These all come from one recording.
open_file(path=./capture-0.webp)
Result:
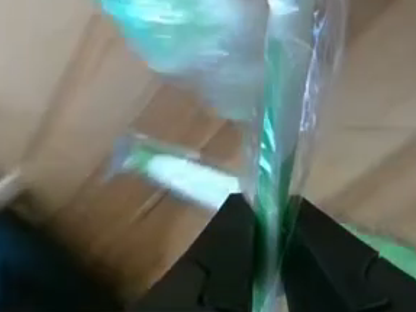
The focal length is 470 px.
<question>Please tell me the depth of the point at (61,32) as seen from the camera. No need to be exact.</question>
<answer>0.16 m.</answer>
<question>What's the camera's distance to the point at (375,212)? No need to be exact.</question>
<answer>0.15 m.</answer>
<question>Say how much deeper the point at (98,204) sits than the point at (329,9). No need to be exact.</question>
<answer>0.08 m.</answer>
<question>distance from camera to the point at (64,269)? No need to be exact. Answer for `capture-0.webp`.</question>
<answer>0.21 m.</answer>
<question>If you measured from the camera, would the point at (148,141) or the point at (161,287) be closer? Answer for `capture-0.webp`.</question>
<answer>The point at (161,287).</answer>
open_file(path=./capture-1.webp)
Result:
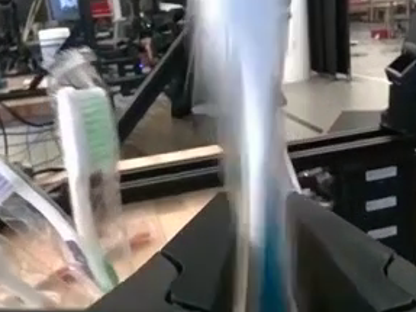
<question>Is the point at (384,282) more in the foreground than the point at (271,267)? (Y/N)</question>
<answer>Y.</answer>
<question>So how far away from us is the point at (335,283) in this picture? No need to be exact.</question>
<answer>0.07 m.</answer>
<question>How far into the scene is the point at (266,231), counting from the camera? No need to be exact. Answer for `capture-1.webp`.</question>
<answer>0.09 m.</answer>
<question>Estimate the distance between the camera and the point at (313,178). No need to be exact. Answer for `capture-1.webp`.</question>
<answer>0.63 m.</answer>
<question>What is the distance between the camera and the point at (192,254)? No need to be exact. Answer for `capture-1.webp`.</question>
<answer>0.07 m.</answer>
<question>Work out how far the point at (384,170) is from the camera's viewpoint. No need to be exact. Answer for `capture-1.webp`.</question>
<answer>0.63 m.</answer>
